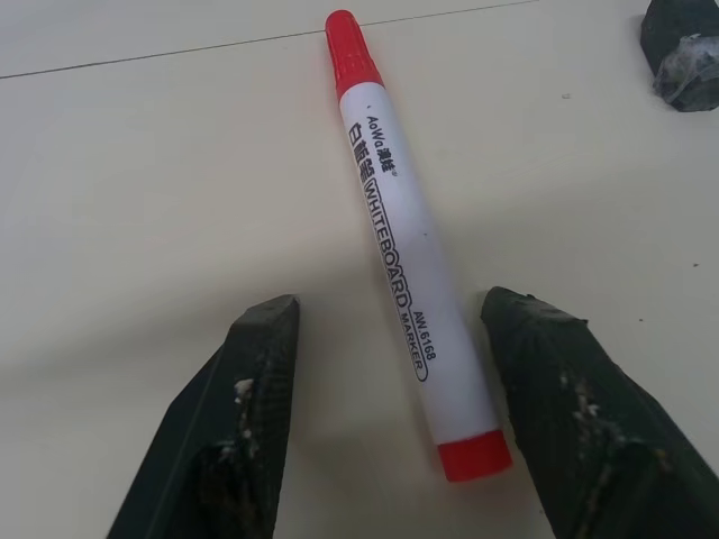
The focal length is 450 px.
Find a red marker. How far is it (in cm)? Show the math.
Position in the image: (399, 258)
Edges: (379, 253), (437, 235)
Apparent span = sqrt((437 - 379)^2 + (253 - 235)^2) = 61 px
Actual span ≈ 1.4 cm
Depth = focal length * actual span / apparent span = 450 * 1.4 / 61 = 10.3 cm
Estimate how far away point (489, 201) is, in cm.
12.1
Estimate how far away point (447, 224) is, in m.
0.12
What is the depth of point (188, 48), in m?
0.15
